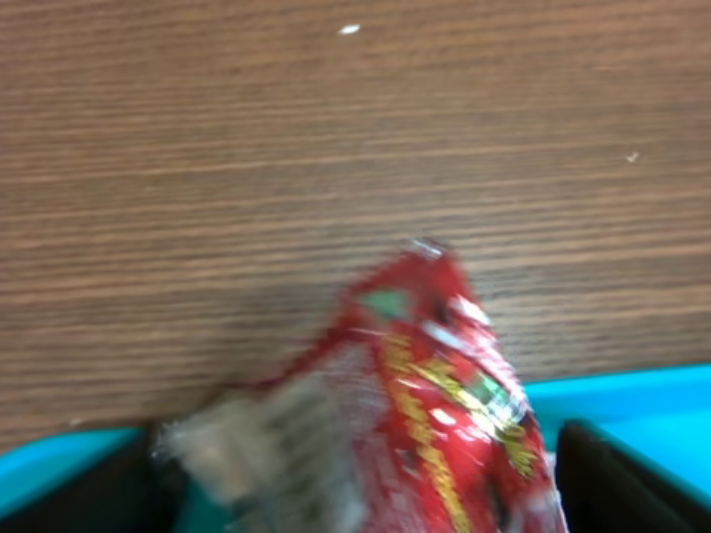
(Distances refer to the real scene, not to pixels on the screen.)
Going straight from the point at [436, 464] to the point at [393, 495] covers 0.010m.
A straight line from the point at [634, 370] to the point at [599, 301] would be 0.025m long.
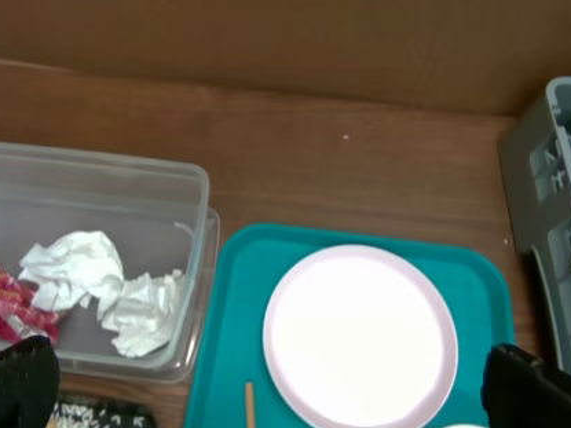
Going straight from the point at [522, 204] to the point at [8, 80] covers 0.678m.
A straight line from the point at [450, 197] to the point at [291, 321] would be 0.245m long.
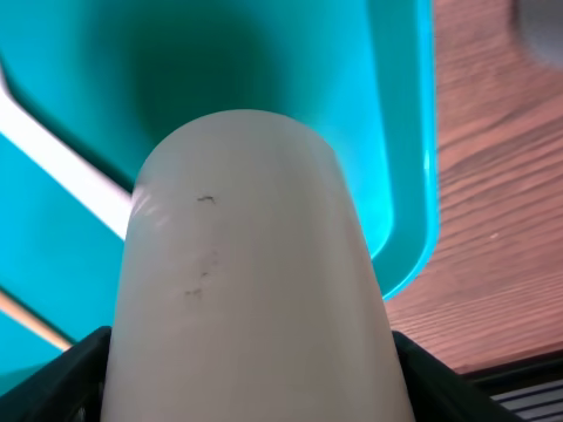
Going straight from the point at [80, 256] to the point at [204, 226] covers 0.130m.
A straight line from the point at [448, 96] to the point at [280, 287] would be 0.132m long.
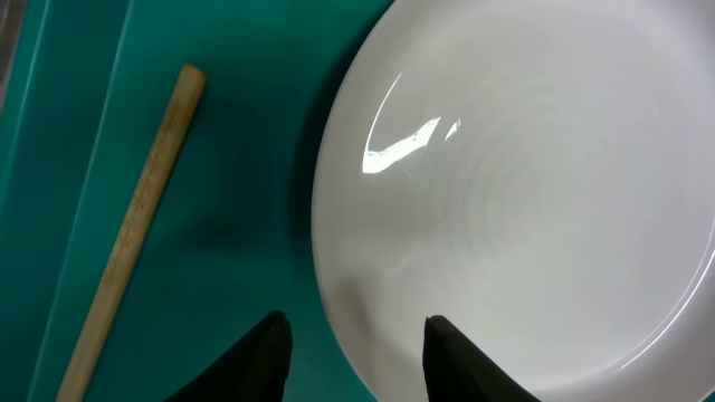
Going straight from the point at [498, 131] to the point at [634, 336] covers 0.103m.
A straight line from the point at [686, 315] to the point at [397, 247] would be 0.127m long.
